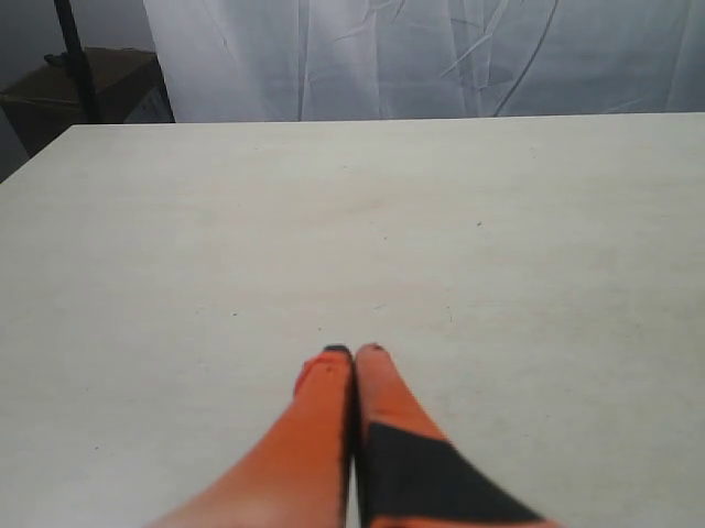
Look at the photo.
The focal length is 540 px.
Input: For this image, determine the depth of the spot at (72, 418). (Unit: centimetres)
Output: 32.6 cm
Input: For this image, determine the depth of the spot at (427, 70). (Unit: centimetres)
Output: 77.5 cm
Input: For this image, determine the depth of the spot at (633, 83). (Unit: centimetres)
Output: 76.4 cm
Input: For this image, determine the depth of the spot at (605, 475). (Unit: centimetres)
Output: 28.2 cm
